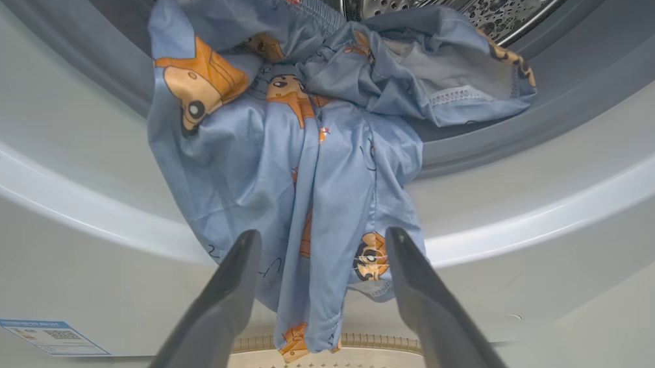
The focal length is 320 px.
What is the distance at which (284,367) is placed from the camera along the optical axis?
0.285 meters

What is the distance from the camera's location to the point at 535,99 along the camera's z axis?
0.545 feet

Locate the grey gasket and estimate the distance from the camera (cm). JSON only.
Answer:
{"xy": [583, 84], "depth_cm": 15.2}

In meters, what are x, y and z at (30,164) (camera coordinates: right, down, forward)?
(-0.153, -0.010, 0.153)

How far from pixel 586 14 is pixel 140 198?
26.5cm

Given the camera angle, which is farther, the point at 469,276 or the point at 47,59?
the point at 469,276

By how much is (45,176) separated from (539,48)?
11.08 inches

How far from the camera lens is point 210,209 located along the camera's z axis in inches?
6.30

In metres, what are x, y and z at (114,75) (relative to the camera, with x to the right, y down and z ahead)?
(-0.089, -0.045, 0.126)

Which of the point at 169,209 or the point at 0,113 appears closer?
the point at 0,113

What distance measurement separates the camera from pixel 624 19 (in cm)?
14.3

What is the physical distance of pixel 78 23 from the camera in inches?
4.39

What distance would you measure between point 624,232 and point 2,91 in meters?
0.358

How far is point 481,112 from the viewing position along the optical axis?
0.173m

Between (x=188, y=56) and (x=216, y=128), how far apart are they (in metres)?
0.031

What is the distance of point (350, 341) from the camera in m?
0.266

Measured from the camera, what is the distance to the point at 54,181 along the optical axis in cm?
16.2
